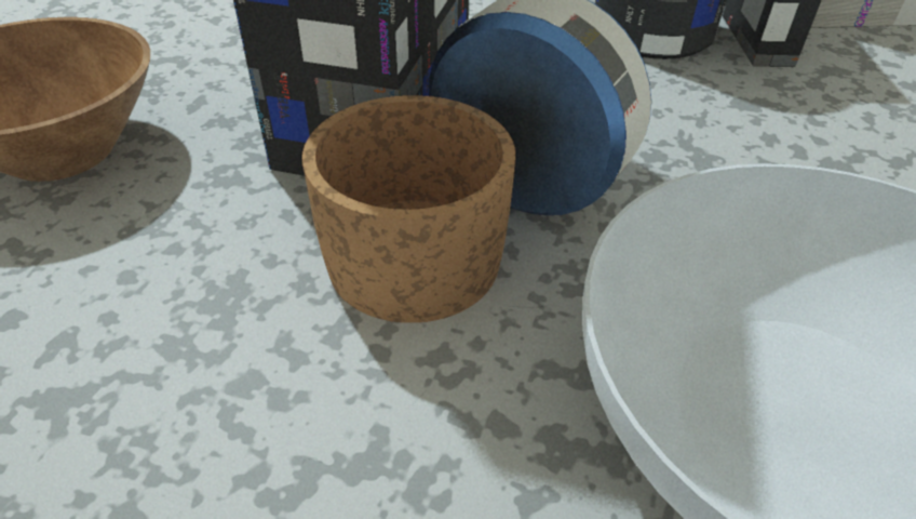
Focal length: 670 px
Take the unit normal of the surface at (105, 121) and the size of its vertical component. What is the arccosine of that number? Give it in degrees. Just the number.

58

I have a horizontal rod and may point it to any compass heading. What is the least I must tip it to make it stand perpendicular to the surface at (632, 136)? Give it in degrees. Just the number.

5

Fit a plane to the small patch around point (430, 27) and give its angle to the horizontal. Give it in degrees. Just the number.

90

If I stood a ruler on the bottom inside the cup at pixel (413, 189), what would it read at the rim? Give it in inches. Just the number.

1.8

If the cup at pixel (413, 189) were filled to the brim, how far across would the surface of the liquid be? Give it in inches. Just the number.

2.5

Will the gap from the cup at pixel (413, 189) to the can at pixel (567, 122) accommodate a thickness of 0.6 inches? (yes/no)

no

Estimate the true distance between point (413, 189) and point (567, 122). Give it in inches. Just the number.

2.9

